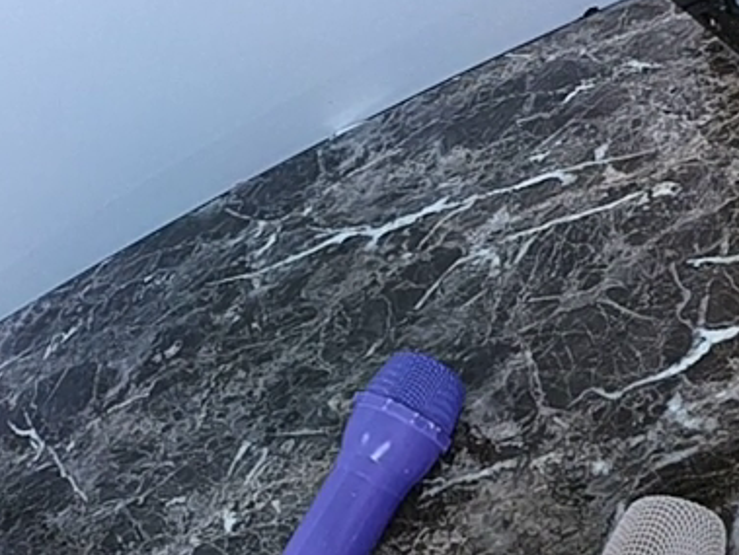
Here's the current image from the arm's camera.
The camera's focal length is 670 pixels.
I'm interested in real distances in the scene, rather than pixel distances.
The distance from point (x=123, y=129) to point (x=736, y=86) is 49.6 centimetres.
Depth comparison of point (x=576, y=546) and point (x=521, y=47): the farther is point (x=521, y=47).
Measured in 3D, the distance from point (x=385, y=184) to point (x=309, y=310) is 11.4 centimetres.
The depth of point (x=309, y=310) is 42.8 centimetres.
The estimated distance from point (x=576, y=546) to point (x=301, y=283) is 26.0 centimetres.
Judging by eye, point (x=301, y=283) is 45.0 centimetres from the camera.
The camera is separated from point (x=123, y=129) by 56.7 centimetres.
